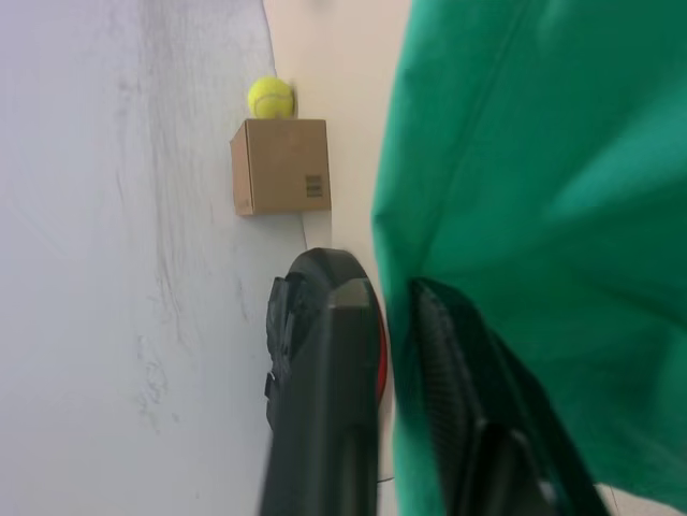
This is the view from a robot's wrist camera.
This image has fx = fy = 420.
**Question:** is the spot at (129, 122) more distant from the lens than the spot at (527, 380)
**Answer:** yes

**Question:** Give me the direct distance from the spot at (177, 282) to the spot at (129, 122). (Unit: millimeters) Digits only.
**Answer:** 236

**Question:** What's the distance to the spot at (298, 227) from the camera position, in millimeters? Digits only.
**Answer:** 644

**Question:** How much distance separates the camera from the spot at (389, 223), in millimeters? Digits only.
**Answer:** 84

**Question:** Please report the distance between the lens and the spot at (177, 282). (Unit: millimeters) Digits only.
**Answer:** 590

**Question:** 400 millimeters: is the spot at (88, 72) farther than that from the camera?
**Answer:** yes

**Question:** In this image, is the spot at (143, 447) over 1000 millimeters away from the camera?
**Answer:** no

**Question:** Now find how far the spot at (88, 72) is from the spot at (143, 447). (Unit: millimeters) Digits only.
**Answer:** 517

